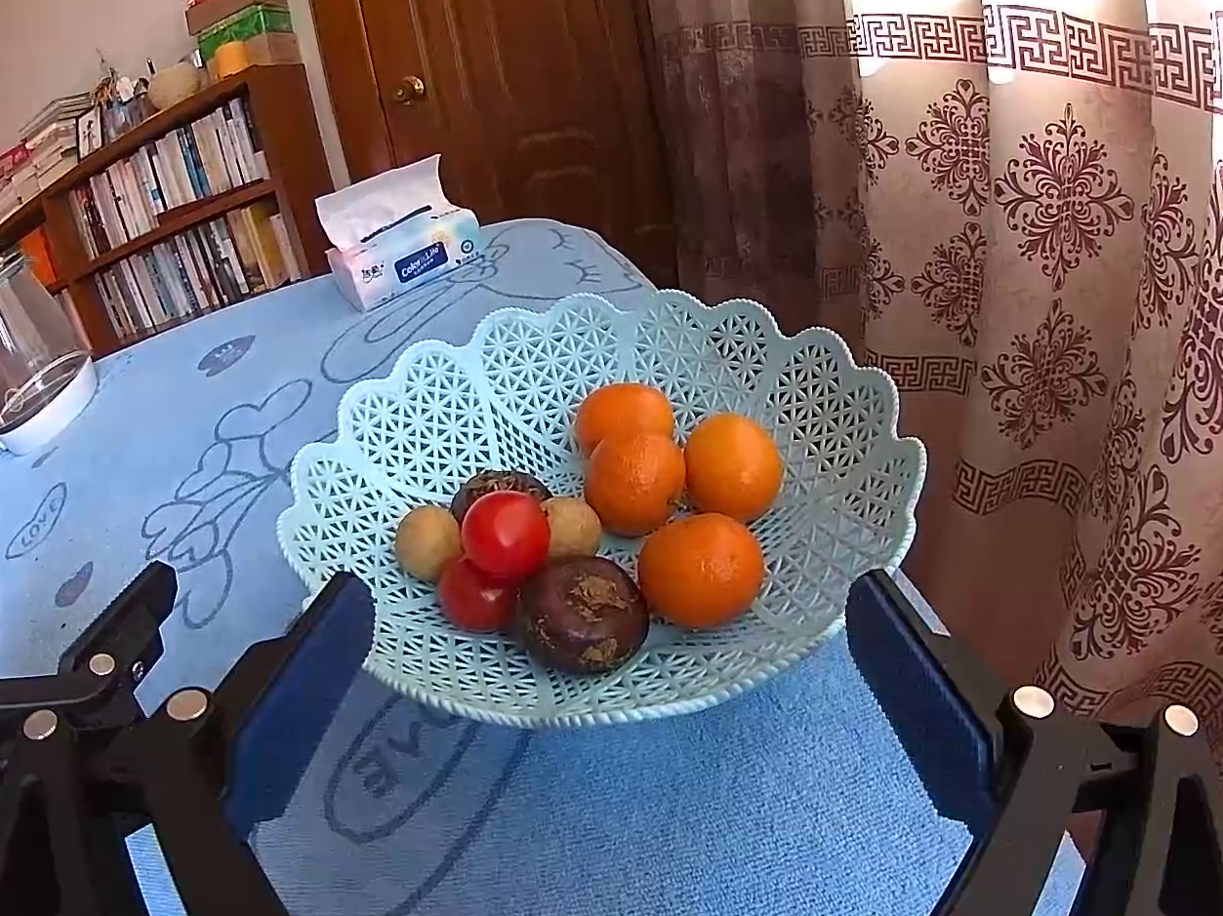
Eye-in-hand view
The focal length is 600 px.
Q1. What's the red tomato at column 505, row 536's width?
[A] 0.6in
[B] 1.1in
A1. B

Q2. Hey, which is nearer the camera, the tan round fruit at column 428, row 531 or the mint lattice fruit basket?
[A] the mint lattice fruit basket
[B] the tan round fruit
A2. B

Q3. how far between the mint lattice fruit basket at column 500, row 399 and the red tomato at column 505, row 536
[A] 4.6in
[B] 9.1in
[C] 18.1in
[D] 36.1in
A3. A

